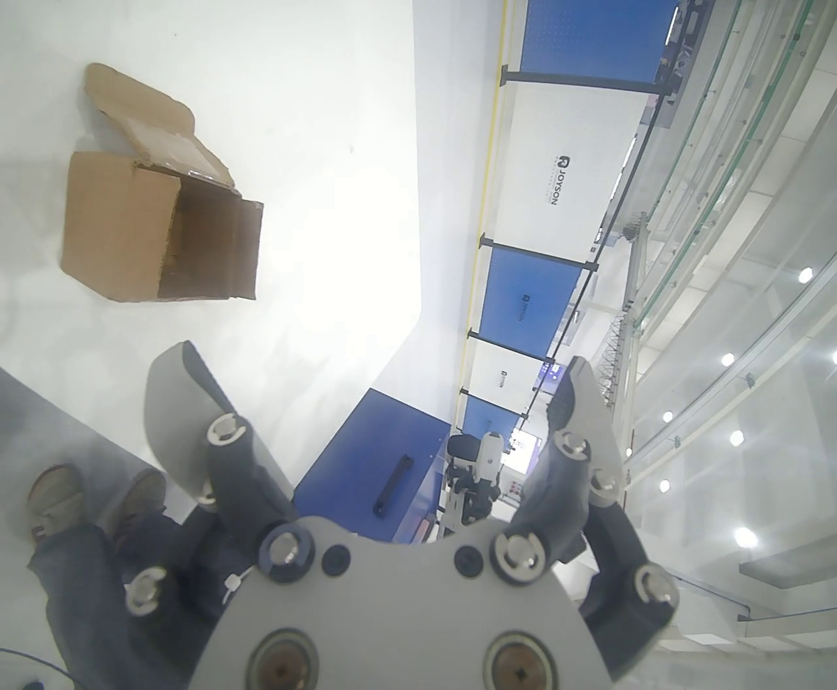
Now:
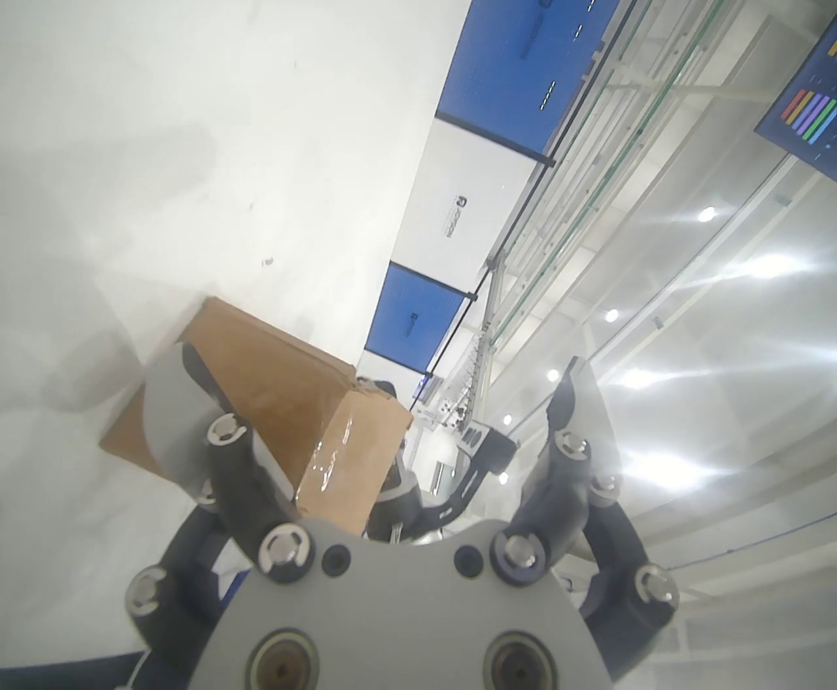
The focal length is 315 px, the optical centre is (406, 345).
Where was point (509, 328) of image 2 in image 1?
[658, 304]
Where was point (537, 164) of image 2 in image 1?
[650, 97]
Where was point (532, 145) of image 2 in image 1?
[641, 77]
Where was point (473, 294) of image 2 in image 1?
[593, 263]
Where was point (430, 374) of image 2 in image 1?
[551, 360]
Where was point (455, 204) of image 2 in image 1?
[556, 166]
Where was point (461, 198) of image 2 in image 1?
[563, 158]
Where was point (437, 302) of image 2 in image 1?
[550, 279]
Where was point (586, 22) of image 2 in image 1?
out of view
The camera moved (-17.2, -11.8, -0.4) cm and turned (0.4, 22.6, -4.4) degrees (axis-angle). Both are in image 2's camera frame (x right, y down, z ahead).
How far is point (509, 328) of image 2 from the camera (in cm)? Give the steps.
Match in image 1: (658, 304)
Lens distortion: too large to triangulate
Estimated depth ≈ 641.8 cm
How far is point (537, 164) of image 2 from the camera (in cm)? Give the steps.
Match in image 1: (650, 97)
Lens distortion: too large to triangulate
Estimated depth ≈ 268.5 cm
